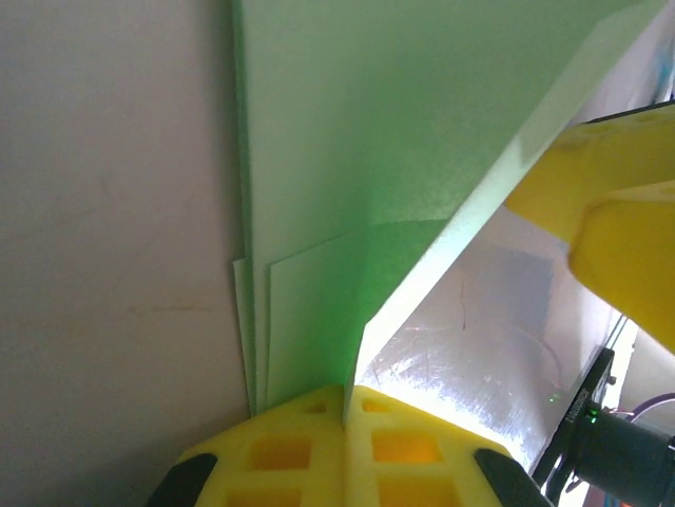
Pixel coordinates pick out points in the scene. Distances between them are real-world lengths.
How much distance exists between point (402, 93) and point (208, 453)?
0.259 ft

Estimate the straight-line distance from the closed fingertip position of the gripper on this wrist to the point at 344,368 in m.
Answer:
0.009

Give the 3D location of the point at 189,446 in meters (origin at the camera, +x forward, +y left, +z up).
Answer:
(0.073, 0.026, -0.034)

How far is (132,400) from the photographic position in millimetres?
63

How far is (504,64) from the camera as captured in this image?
0.120 m

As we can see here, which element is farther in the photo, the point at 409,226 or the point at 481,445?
the point at 409,226

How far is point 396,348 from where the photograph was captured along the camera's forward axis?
0.381 ft

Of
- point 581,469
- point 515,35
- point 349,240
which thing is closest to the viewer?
point 349,240

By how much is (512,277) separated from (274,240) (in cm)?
12.8

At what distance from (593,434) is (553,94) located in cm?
31.5

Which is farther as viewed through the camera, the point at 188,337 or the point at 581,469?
the point at 581,469

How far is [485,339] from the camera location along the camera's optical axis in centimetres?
16.6

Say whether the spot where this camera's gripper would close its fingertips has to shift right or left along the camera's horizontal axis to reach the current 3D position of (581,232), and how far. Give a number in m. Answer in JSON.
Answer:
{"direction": "right", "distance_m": 0.040}

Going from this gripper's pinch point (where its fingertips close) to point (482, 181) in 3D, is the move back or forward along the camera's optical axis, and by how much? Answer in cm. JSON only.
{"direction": "forward", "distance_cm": 3.1}

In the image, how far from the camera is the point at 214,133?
6.2 centimetres

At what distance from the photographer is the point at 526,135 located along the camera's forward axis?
0.447 feet

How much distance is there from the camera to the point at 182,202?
0.061 m

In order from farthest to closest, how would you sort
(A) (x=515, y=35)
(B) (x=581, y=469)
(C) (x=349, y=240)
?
(B) (x=581, y=469)
(A) (x=515, y=35)
(C) (x=349, y=240)

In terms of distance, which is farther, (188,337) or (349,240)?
(349,240)

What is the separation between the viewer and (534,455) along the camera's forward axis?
0.982 feet

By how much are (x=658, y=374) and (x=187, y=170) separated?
0.750 m

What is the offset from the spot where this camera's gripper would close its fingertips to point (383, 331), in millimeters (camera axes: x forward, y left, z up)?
(15, -10, 14)

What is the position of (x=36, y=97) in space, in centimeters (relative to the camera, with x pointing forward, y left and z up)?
(4.6, 3.4, 1.7)

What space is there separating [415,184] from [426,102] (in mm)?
19

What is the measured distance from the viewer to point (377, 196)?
92mm

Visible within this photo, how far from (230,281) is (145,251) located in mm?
16

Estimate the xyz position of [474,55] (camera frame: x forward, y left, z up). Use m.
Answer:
(0.108, -0.036, 0.052)
